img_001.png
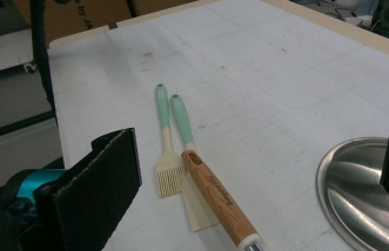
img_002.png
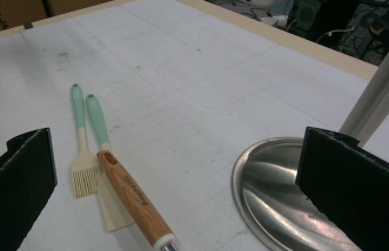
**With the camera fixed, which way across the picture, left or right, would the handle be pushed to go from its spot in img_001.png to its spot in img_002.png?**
left

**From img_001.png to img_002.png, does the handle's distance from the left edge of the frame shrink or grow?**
shrink

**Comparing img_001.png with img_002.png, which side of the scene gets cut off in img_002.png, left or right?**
left

